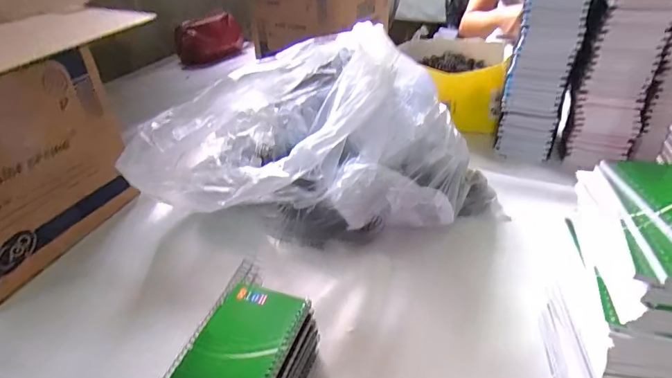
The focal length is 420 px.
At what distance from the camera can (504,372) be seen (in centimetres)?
40.1

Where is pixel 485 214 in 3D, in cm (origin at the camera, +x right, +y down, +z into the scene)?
(22.0, 3.7, 61.7)

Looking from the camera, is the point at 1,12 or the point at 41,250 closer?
the point at 41,250

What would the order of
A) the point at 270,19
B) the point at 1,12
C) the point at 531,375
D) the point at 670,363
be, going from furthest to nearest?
the point at 270,19 → the point at 1,12 → the point at 531,375 → the point at 670,363

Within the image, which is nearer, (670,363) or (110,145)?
(670,363)

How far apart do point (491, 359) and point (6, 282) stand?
1.839 ft

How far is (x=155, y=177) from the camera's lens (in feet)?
1.713

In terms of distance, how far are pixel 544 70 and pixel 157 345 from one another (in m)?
0.713

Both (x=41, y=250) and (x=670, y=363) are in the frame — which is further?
(x=41, y=250)

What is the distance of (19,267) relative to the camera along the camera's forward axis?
1.722ft

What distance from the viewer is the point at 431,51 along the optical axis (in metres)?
0.932

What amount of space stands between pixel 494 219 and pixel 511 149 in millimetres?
193

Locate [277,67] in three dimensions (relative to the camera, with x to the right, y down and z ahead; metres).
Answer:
(-0.086, -0.179, 0.618)

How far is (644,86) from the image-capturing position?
2.053 ft

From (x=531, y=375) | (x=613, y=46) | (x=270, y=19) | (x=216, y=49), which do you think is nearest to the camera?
(x=531, y=375)

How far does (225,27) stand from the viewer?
4.390ft

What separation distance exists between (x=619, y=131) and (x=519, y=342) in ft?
1.386

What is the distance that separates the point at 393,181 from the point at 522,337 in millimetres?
241

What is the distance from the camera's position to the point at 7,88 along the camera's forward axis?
1.589 feet

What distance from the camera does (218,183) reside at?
0.533m

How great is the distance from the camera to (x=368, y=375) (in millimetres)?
412

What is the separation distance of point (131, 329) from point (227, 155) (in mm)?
261

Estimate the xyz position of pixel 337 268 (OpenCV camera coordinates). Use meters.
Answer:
(0.002, 0.102, 0.538)
